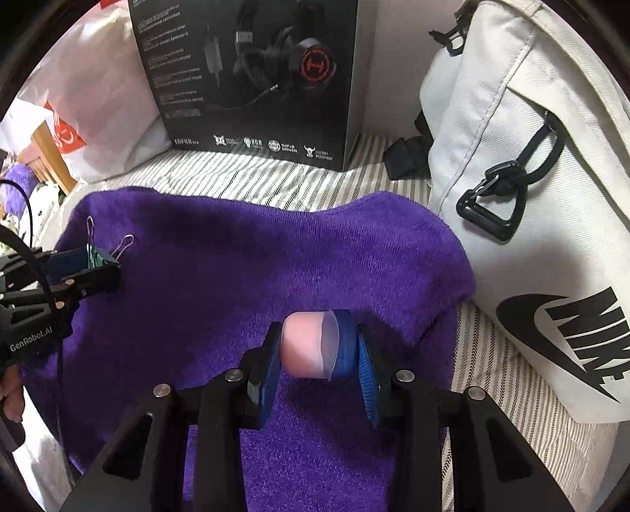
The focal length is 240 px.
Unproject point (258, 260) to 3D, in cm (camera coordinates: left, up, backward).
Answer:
(3.9, 0.5, -15.0)

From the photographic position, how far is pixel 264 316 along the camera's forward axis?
138 mm

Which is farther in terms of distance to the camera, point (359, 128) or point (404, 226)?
point (359, 128)

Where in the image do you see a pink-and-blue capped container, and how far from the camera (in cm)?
(315, 345), 10.4 cm

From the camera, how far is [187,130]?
20.1 cm

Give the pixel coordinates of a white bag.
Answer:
(532, 197)

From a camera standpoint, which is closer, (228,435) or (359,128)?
(228,435)

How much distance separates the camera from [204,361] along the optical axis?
4.88 inches

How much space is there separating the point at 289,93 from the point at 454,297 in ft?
0.583

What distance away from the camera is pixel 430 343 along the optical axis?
0.108 m

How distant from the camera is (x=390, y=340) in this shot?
0.415ft

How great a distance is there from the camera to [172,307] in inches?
5.47

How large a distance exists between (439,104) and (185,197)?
7.39 inches

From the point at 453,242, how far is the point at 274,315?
10.9 centimetres

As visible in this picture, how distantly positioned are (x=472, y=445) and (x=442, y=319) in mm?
71

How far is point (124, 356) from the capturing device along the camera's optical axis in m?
0.120

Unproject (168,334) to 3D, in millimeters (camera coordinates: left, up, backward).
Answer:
(98, -43, -130)

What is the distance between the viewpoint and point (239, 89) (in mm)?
152

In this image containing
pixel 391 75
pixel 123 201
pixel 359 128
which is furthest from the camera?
pixel 359 128
